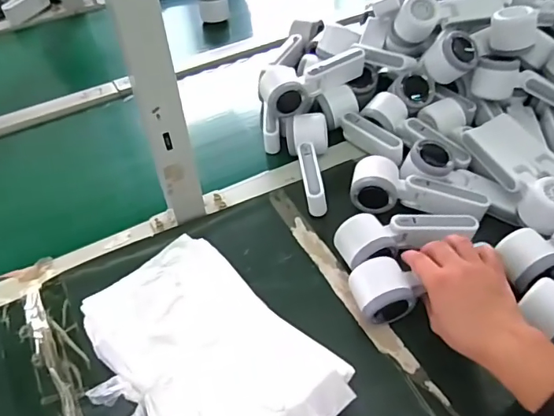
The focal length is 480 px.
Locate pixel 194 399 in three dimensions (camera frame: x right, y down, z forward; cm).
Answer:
(-7.1, 16.5, 41.8)

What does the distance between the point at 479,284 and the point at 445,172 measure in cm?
21.2

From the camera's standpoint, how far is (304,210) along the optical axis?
0.636 metres

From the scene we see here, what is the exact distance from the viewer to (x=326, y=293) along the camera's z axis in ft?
1.824

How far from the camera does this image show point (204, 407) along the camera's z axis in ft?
1.335

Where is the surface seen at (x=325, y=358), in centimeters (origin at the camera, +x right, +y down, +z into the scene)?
(4.6, 14.4, 46.2)

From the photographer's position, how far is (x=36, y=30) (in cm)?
103.5

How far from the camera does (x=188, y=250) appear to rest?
1.719 ft

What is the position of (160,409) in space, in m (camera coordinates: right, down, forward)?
(-0.102, 0.177, 0.425)

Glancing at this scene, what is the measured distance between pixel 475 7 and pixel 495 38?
0.081 meters

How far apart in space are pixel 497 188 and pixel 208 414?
0.447 meters

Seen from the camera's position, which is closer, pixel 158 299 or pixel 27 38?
pixel 158 299

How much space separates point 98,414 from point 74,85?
893 millimetres

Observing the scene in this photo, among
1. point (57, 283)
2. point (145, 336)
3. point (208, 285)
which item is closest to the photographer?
point (145, 336)

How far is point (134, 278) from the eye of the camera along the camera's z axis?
19.49 inches

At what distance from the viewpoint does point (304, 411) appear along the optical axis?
1.391 ft

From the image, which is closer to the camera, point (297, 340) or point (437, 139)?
point (297, 340)

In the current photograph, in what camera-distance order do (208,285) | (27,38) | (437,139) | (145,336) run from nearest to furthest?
(145,336) → (208,285) → (437,139) → (27,38)

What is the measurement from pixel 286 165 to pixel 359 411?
1.169 feet

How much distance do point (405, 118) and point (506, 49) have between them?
0.185 meters

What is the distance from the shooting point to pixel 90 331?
18.67 inches

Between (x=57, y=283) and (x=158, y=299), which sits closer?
(x=158, y=299)

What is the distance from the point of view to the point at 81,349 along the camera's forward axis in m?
0.506
